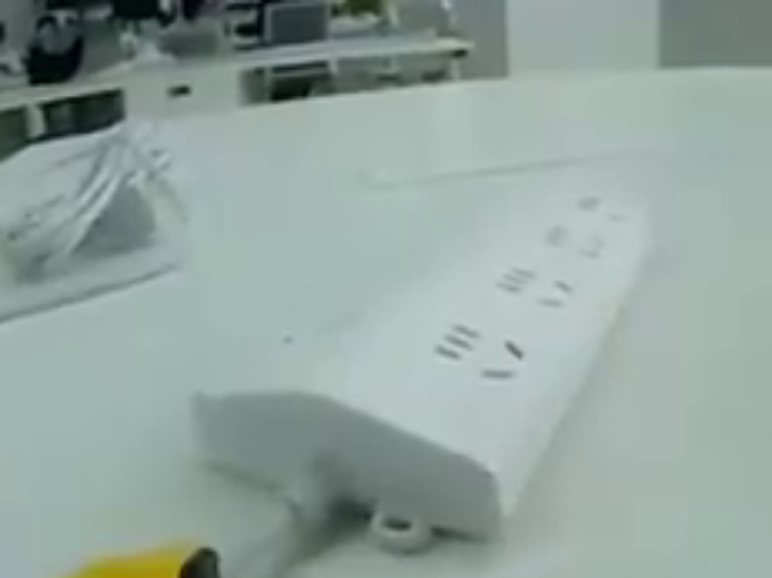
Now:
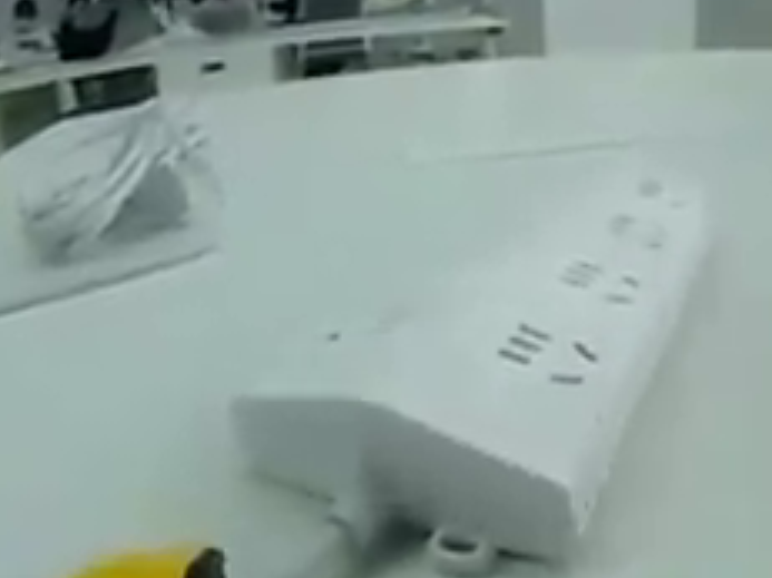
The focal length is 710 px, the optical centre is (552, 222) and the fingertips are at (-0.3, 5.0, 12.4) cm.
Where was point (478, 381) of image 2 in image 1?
[420, 378]
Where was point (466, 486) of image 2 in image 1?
[406, 471]
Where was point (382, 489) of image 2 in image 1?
[330, 475]
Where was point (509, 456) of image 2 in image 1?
[446, 444]
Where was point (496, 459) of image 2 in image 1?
[434, 447]
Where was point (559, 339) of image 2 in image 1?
[491, 338]
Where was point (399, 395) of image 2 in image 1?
[346, 391]
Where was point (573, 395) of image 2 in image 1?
[503, 389]
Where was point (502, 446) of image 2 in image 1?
[440, 435]
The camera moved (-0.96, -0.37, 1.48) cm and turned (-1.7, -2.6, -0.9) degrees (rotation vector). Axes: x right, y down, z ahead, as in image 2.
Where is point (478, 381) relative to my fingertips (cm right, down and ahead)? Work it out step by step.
Match in image 1: (420, 378)
Lens distortion: small
Corrected for the turn = (420, 378) rotated by (1.7, 2.6, 0.9) degrees = (452, 353)
Disparity in y = 353 - 381 = -28 px
Pixels from centre = 353 - 222 = 131 px
Depth = (focal length * move down - pixels from centre * move ahead) / disparity = (710 * (-0.37) - 131 * 1.48) / (-28) = (-262.7 - 193.88) / (-28) = -456.58 / (-28) = 16.3 cm
Right of the camera = (x - centre x) * depth / focal length = (478 - 552) * 16.3 / 710 = -1.7 cm
Down from the camera = (y - centre y) * depth / focal length = (381 - 222) * 16.3 / 710 = 3.7 cm
From the fingertips = (right, down, depth) - fingertips = (-1.7, 3.7, 16.3) - (-0.3, 5.0, 12.4) = (-1.4, -1.3, 3.9) cm
Would closing now pinch that exact spot? no
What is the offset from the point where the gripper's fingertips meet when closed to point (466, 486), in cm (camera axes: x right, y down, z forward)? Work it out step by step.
Match in image 1: (406, 471)
Lens distortion: noticeable, but triangulation still works here
Corrected for the turn = (406, 471) rotated by (1.7, 2.6, 0.9) degrees = (437, 444)
Disparity in y = 444 - 486 = -42 px
Pixels from centre = 444 - 222 = 222 px
Depth = (focal length * move down - pixels from centre * move ahead) / disparity = (710 * (-0.37) - 222 * 1.48) / (-42) = (-262.7 - 328.56) / (-42) = -591.26 / (-42) = 14.1 cm
Right of the camera ~ -1.8 cm
Down from the camera ~ 5.5 cm
From the fingertips = (right, down, depth) - fingertips = (-1.8, 5.5, 14.1) - (-0.3, 5.0, 12.4) = (-1.5, 0.5, 1.7) cm
Would closing now pinch that exact spot? no
